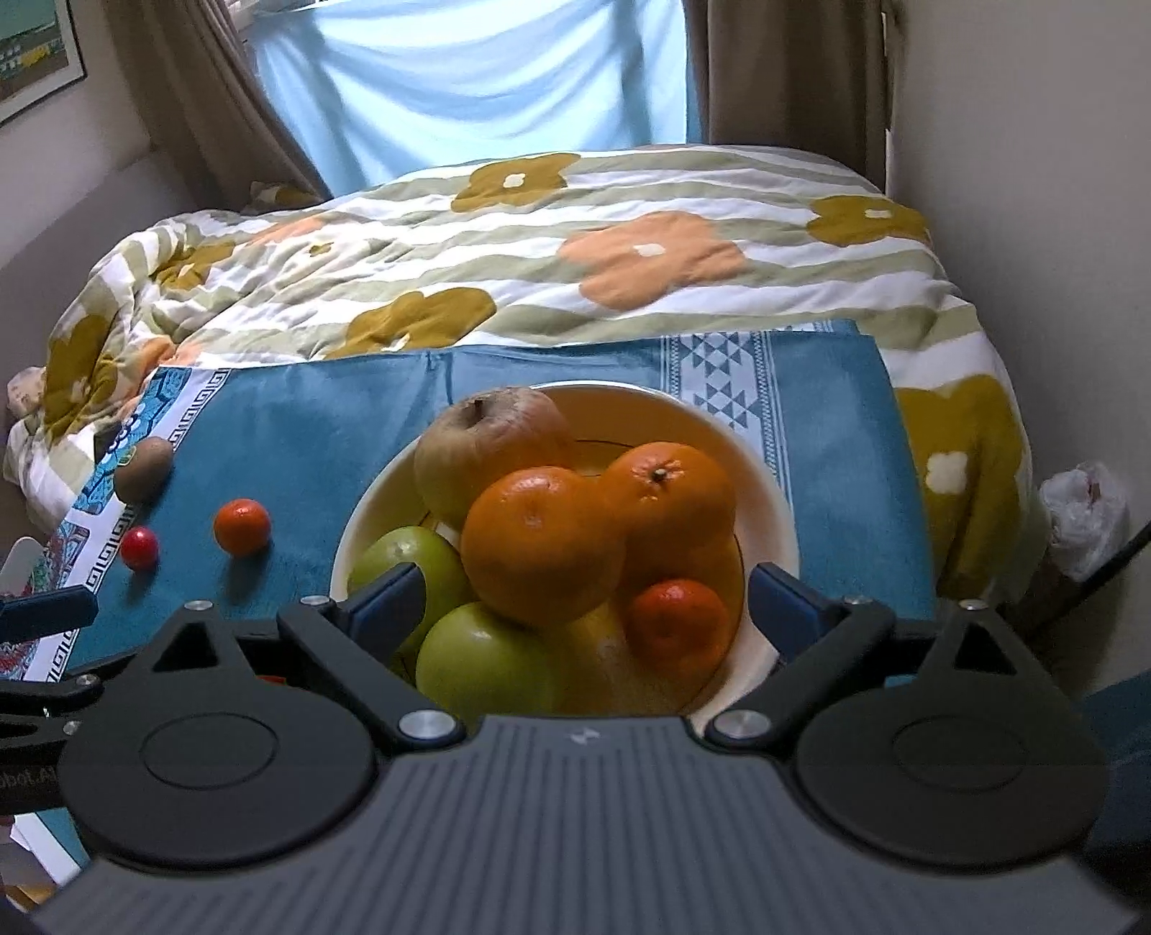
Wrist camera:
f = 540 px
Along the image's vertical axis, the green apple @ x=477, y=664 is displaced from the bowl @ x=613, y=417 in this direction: down.
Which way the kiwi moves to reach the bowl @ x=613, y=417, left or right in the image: right.
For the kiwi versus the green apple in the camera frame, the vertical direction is up.
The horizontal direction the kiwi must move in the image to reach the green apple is right.
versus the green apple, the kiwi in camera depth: farther
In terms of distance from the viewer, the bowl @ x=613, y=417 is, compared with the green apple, farther.
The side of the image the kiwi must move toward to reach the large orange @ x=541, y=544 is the right.
